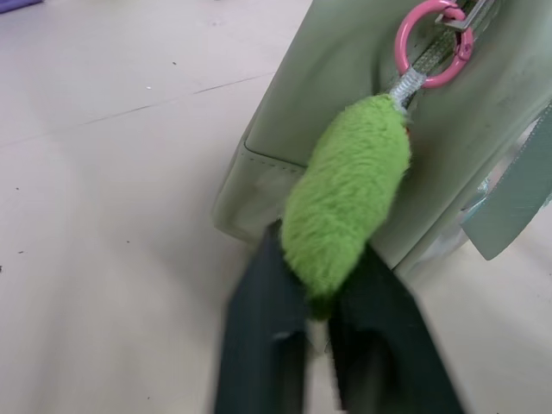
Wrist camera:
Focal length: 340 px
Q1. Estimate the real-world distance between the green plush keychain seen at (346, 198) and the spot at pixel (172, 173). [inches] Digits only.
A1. 7

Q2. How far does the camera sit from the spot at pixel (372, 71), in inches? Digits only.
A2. 4

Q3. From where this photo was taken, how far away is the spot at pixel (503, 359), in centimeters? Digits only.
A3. 19

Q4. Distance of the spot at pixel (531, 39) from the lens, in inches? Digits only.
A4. 3

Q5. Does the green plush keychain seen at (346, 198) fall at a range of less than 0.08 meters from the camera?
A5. Yes

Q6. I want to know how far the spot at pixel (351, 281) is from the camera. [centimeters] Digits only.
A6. 6

